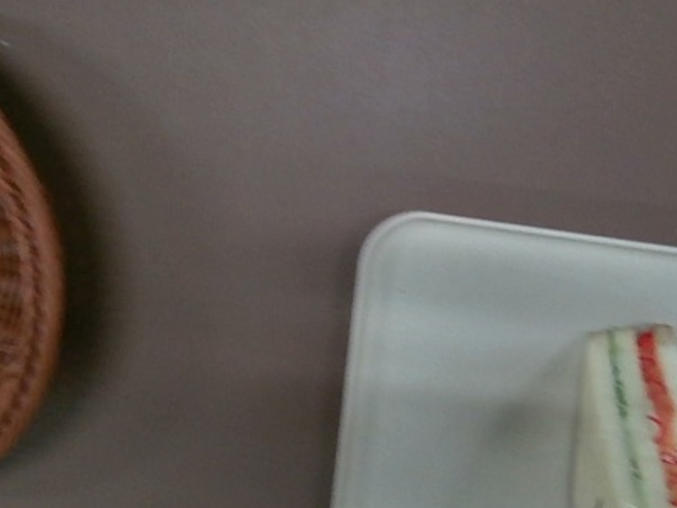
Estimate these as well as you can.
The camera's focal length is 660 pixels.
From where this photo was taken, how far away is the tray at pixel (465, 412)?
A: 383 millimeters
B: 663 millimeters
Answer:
A: 383 millimeters
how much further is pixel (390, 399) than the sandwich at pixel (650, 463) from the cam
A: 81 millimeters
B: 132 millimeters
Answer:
A: 81 millimeters
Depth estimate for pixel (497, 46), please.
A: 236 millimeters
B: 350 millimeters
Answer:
B: 350 millimeters
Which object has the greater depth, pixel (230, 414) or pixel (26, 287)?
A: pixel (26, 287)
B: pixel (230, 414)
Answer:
B: pixel (230, 414)
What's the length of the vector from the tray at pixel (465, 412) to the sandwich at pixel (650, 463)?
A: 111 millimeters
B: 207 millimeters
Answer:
A: 111 millimeters
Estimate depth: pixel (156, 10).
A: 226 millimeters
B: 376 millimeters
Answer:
B: 376 millimeters
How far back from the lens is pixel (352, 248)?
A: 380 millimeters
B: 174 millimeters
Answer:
A: 380 millimeters
